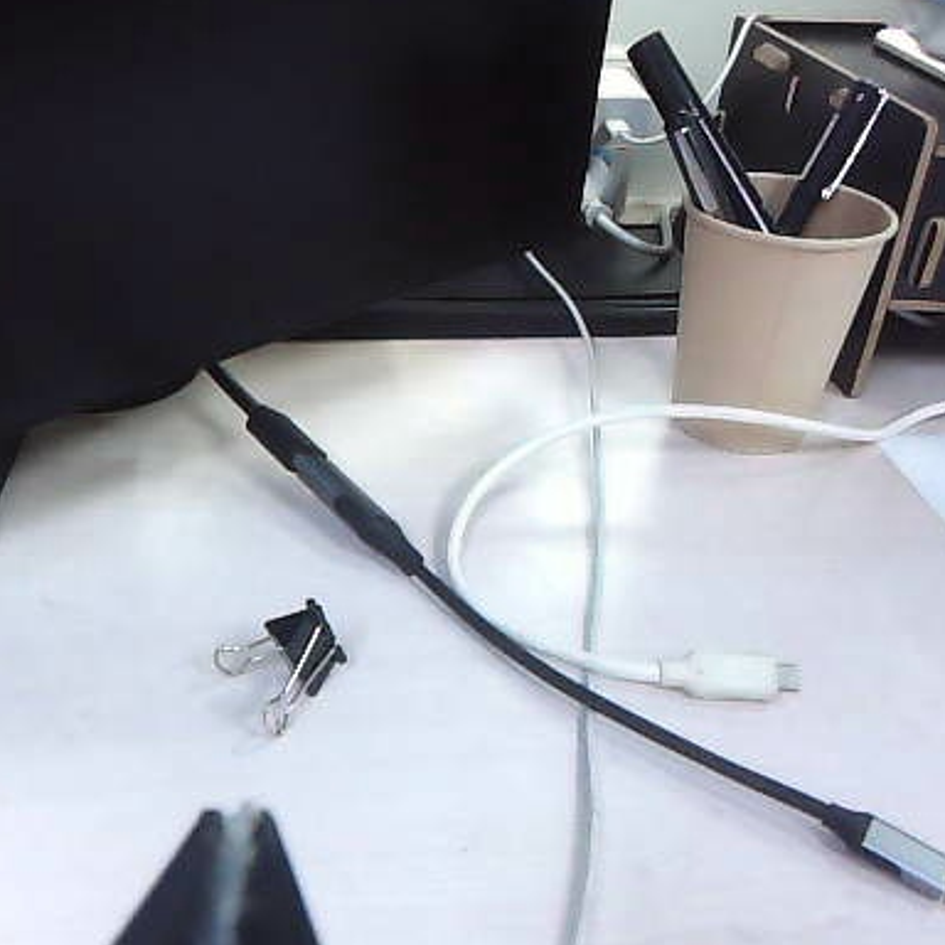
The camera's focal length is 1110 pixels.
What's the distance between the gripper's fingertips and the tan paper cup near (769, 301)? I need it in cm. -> 35.8
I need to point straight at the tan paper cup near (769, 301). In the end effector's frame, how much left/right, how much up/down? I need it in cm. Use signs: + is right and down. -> 15.8, 8.5
